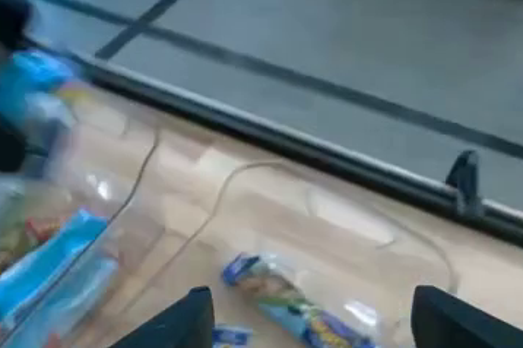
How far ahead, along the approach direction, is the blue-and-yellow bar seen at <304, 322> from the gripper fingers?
Approximately 23.0 centimeters
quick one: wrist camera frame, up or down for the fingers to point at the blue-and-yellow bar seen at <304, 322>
Down
